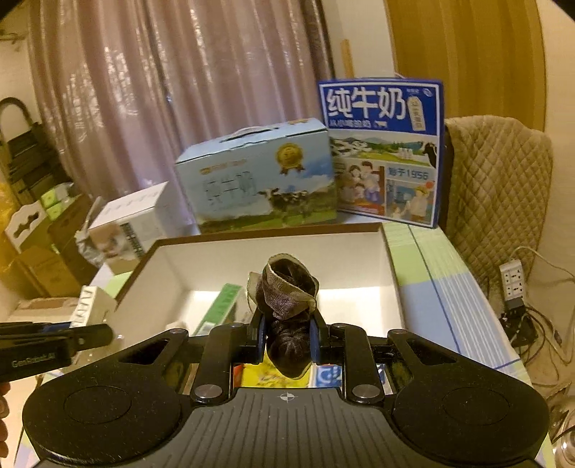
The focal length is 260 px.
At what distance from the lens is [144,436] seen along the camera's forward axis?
3.8 centimetres

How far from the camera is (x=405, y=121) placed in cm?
38.6

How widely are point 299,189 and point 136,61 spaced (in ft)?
4.374

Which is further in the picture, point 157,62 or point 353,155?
point 157,62

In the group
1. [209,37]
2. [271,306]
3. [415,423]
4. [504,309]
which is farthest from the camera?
[209,37]

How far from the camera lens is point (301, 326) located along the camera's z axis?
0.388 feet

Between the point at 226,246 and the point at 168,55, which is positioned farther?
the point at 168,55

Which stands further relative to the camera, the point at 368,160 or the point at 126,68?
the point at 126,68

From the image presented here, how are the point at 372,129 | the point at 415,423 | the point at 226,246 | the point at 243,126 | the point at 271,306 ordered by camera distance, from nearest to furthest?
1. the point at 415,423
2. the point at 271,306
3. the point at 226,246
4. the point at 372,129
5. the point at 243,126

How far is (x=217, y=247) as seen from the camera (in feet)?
1.270

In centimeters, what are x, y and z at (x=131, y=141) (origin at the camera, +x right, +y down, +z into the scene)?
(-90.9, -63.2, 129.0)

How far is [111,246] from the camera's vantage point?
49.9cm

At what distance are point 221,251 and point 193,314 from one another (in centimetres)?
12.4

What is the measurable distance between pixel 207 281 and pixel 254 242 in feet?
0.419

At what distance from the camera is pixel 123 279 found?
0.526 metres

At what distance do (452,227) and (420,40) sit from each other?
1.439 feet

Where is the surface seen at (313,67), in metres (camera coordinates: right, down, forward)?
(0.126, -0.864, 1.066)

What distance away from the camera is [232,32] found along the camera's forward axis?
38.65 inches

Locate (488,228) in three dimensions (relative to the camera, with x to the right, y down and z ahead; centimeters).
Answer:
(53.4, -5.5, 56.5)

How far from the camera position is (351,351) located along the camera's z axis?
0.077m

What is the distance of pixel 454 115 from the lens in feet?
1.523

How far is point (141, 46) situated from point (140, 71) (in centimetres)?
14.6

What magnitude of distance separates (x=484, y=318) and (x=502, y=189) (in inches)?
16.59
